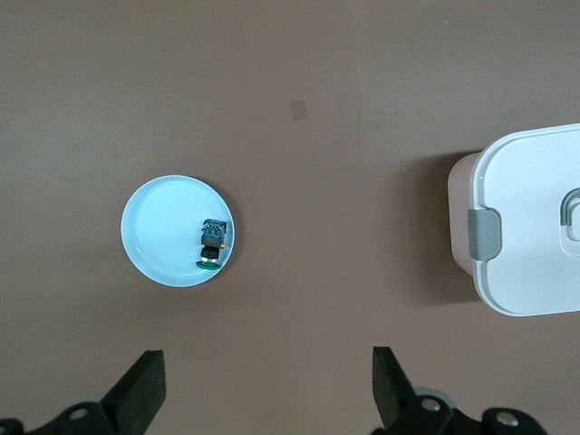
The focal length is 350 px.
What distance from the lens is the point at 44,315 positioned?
1.994ft

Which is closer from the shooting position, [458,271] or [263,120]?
[263,120]

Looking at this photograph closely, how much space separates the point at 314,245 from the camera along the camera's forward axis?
0.590 metres

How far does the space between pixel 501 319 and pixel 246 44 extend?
628 millimetres

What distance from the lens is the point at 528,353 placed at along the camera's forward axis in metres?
0.620

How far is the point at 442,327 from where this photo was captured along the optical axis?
0.613 m

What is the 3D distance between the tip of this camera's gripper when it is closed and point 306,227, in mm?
426

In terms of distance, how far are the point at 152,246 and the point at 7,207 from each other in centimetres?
24.9

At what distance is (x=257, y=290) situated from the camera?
601 millimetres

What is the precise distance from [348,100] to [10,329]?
27.55 inches

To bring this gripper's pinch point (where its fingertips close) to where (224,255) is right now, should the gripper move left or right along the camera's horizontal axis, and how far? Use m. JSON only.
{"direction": "left", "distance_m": 0.103}

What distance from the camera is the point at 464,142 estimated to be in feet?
1.854

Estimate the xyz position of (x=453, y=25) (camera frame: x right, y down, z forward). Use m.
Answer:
(0.249, -0.303, 0.538)

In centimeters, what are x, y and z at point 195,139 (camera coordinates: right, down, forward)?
(-15.7, -13.2, 56.3)

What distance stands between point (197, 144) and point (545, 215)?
1.626 ft

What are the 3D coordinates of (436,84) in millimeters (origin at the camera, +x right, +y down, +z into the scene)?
(227, -216, 552)

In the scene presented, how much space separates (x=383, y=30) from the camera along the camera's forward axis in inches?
21.23

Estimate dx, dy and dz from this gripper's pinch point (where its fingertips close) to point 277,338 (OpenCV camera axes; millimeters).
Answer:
(-16, 143, 451)

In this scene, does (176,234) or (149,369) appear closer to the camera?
(149,369)

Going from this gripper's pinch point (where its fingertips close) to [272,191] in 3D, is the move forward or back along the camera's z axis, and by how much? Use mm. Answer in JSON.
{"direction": "forward", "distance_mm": 412}

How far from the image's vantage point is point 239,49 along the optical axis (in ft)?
1.782

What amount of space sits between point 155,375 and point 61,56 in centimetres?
60.0

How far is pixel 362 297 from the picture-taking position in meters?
0.604

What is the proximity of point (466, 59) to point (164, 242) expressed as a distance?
22.36 inches

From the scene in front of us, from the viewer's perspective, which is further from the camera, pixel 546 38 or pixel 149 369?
pixel 546 38
